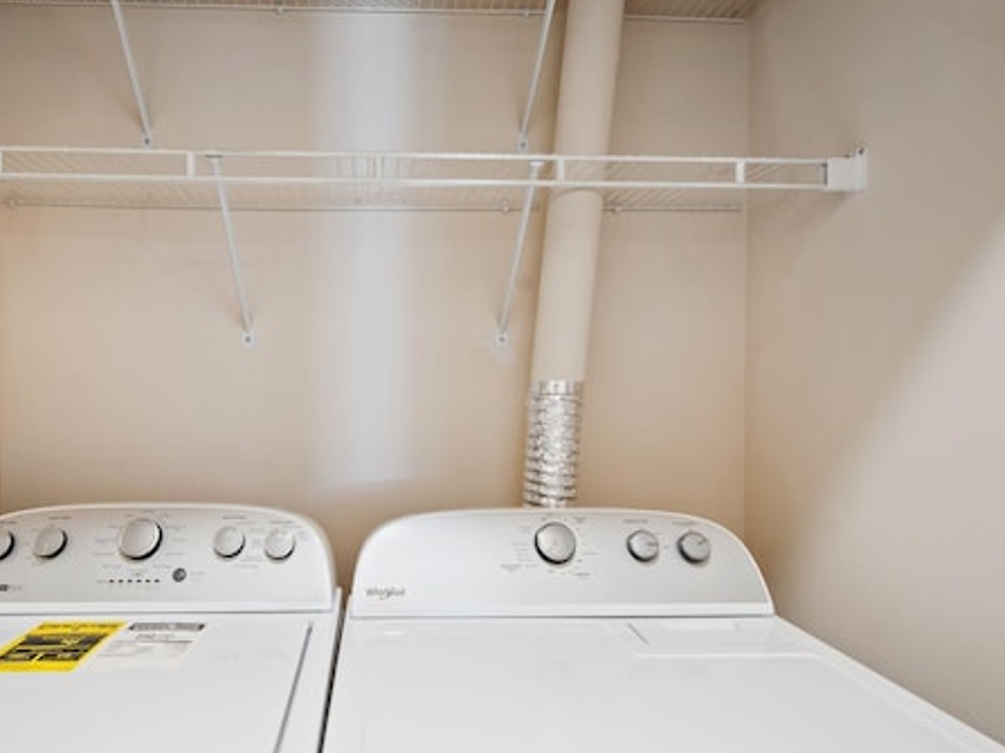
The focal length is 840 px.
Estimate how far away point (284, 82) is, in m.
1.587
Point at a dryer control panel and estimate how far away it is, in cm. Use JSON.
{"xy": [556, 563], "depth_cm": 129.7}
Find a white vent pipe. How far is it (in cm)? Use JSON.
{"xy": [569, 243], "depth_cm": 144.7}
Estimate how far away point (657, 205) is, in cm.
160.7
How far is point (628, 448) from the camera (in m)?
1.619
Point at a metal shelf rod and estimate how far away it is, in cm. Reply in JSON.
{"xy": [232, 250], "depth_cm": 144.9}
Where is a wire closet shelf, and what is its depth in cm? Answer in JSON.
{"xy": [356, 176], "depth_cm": 156.5}
